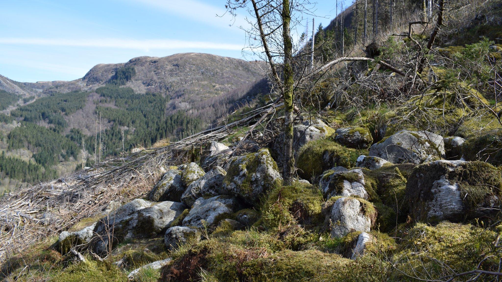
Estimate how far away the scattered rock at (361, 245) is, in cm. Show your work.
Edge pixels: (366, 232), (355, 259)
Real size ≈ 33.4 cm
Size in the image = √((366 − 355)² + (259 − 232)²) = 29 px
Focal length ≈ 280 px
Depth = focal length × real size / size in the image = 280 × 33.4 / 29 = 322.5 cm
